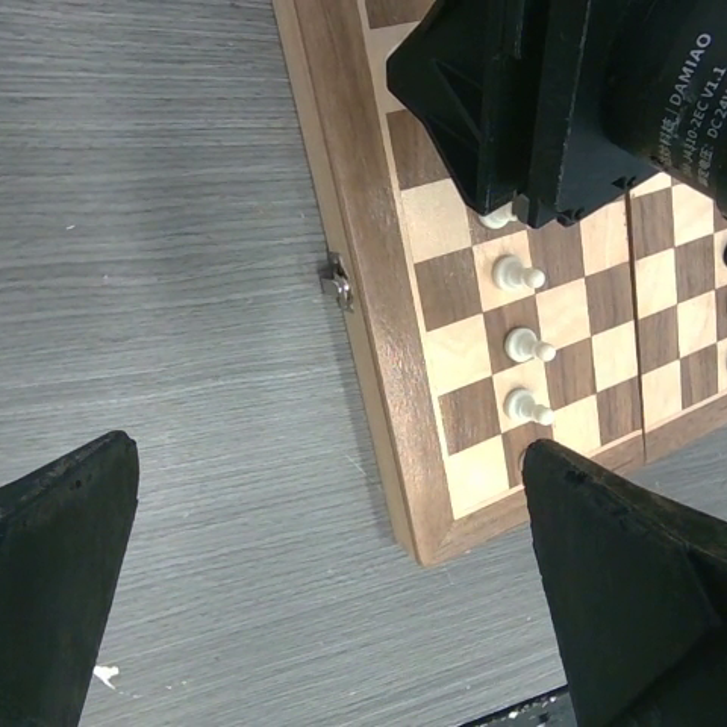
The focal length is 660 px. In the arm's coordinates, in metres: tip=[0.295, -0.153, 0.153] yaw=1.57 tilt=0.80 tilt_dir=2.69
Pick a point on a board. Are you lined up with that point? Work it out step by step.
Board: at (639, 390)
Going straight down, the gripper lands at: (196, 357)
Gap right in the image ≈ 0.227 m
Gap up in the image ≈ -0.028 m
Image right, in the arm's axes = (cos(yaw), sin(yaw)) = (cos(1.57), sin(1.57)) = (0.001, 1.000)
Image up, in the arm's axes = (-sin(yaw), cos(yaw)) = (-1.000, 0.001)
Move = gap right * image right + gap up * image up = 0.227 * (0.001, 1.000) + (-0.028) * (-1.000, 0.001) = (0.028, 0.227) m
Goal = tip + move = (0.295, -0.153) + (0.028, 0.227) = (0.323, 0.074) m
Distance to move = sqrt(0.028^2 + 0.227^2) = 0.229 m
Lined up (within 0.02 m)? 0.229 >= 0.02, so no
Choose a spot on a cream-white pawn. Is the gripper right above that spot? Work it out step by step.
Cream-white pawn: at (524, 347)
Going straight down, the gripper lands at: (196, 357)
Gap right in the image ≈ 0.143 m
Gap up in the image ≈ 0.000 m
Image right, in the arm's axes = (cos(yaw), sin(yaw)) = (cos(1.57), sin(1.57)) = (0.001, 1.000)
Image up, in the arm's axes = (-sin(yaw), cos(yaw)) = (-1.000, 0.001)
Move = gap right * image right + gap up * image up = 0.143 * (0.001, 1.000) + 0.000 * (-1.000, 0.001) = (0.000, 0.143) m
Goal = tip + move = (0.295, -0.153) + (0.000, 0.143) = (0.295, -0.010) m
Distance to move = sqrt(0.000^2 + 0.143^2) = 0.143 m
Lined up (within 0.02 m)? 0.143 >= 0.02, so no
